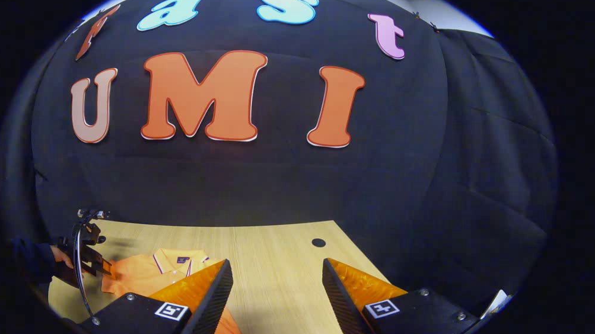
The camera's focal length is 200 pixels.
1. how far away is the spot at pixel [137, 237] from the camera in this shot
It's 44.8 cm away.
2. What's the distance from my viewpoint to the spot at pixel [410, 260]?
Maybe 76.6 cm.
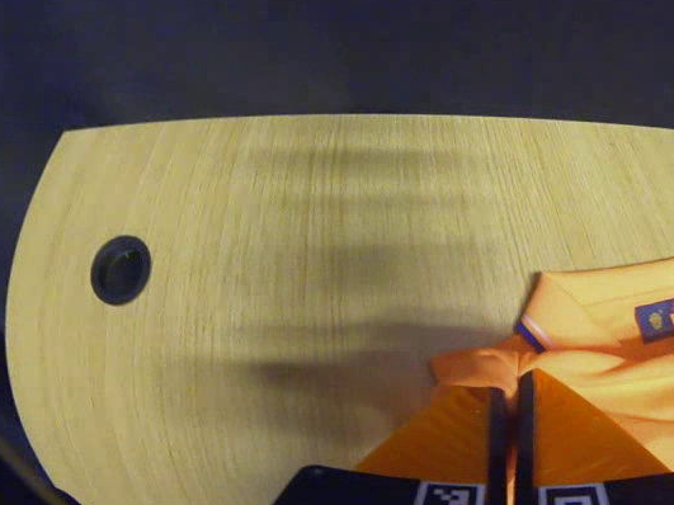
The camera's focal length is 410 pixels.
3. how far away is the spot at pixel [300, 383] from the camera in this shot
It's 23.4 cm away.
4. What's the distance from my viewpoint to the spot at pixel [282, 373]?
Maybe 23.8 cm.
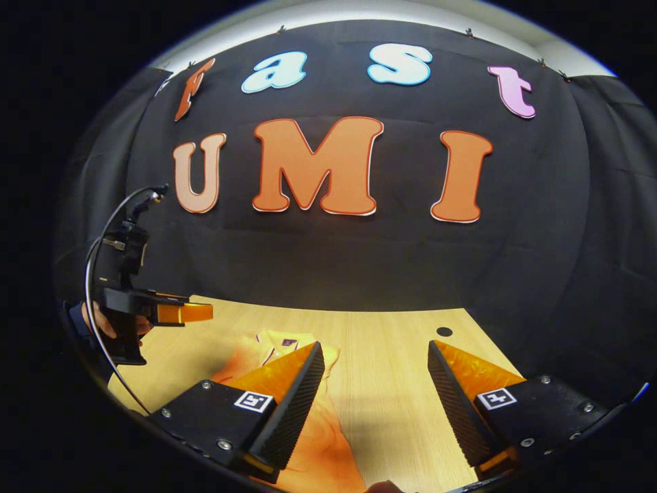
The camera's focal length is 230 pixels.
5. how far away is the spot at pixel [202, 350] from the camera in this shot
It's 47.8 cm away.
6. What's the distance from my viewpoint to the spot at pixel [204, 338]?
Maybe 53.4 cm.
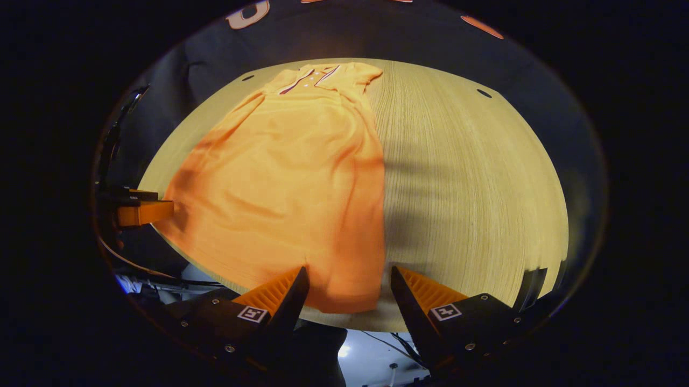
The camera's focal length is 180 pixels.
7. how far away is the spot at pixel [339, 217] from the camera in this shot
It's 15.4 cm away.
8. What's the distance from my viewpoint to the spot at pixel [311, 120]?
Maybe 21.0 cm.
